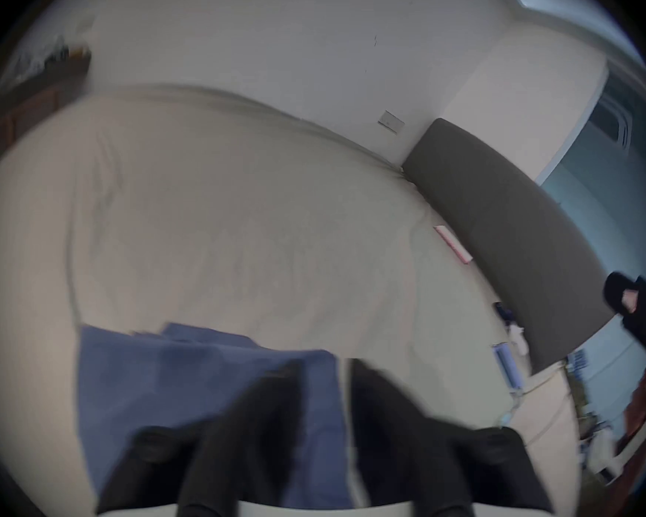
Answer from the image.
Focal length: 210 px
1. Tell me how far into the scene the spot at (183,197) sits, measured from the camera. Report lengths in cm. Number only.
28.3
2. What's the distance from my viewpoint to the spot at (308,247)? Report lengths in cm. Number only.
34.9
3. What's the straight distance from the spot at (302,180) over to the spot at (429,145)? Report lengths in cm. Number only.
115.1
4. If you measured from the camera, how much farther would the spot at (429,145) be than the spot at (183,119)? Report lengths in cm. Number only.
70.5
